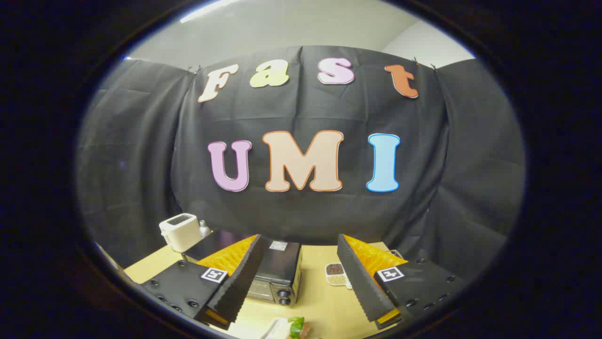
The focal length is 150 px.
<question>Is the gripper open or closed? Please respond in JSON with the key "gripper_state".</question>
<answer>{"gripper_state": "open"}</answer>
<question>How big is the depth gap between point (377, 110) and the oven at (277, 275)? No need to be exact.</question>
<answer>It's 313 millimetres farther away.</answer>
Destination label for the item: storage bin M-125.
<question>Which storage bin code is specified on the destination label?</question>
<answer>M-125</answer>
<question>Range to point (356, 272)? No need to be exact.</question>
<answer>80 millimetres or so.</answer>
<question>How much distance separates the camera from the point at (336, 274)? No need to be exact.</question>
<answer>Roughly 474 millimetres.</answer>
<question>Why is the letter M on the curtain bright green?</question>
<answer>The letter M is not bright green; it is beige with an orange-brown outline.</answer>
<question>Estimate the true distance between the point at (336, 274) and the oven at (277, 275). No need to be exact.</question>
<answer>Around 313 millimetres, point to point.</answer>
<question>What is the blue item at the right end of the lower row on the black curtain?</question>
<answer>The letter I</answer>
